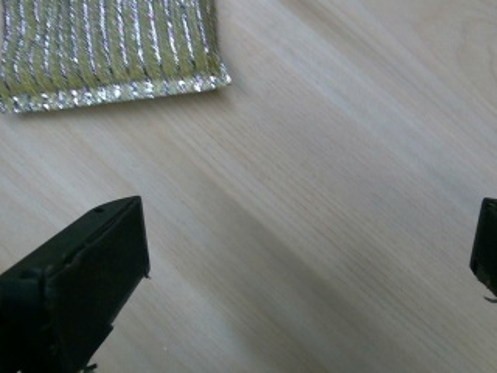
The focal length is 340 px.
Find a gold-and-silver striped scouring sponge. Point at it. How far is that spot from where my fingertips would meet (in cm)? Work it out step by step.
Where the fingertips would meet: pixel (305, 205), depth ≈ 11.2 cm
Gold-and-silver striped scouring sponge: pixel (95, 52), depth ≈ 13.4 cm
Ahead = object depth - fingertip depth = 13.4 - 11.2 = 2.2 cm
Right of the fingertips ≈ -8.2 cm
Down from the fingertips ≈ -6.0 cm
Straight-line distance = sqrt(ahead^2 + right^2 + down^2) = sqrt(2.2^2 + (-8.2)^2 + (-6.0)^2) = 10.4 cm
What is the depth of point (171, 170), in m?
0.141
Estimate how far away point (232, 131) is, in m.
0.143
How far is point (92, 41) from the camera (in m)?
0.134
